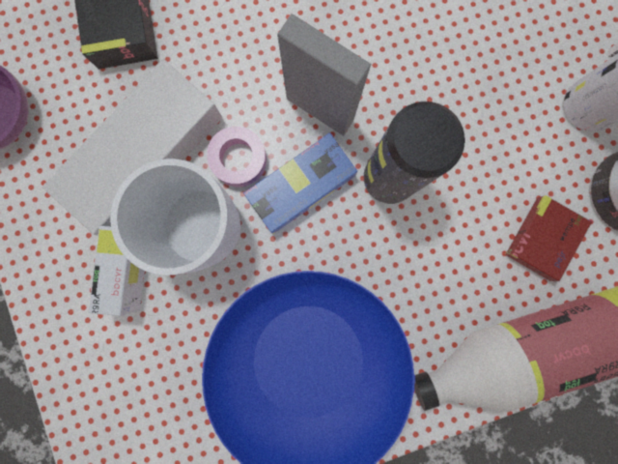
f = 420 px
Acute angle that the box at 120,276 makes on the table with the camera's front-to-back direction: 7 deg
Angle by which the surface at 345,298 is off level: 46 deg
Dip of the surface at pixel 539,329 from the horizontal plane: 53 deg
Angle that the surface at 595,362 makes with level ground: 12 deg
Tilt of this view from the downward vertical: 4 deg
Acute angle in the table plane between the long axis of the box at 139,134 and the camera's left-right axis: 48 deg
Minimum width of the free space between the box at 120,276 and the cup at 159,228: 0.01 m
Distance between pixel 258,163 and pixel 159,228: 0.11 m
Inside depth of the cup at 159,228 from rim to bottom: 0.09 m
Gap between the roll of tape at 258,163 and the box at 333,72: 0.05 m
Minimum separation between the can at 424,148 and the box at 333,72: 0.03 m
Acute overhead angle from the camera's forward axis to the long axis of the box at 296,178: 56 deg
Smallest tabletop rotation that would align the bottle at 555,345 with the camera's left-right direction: 17 deg
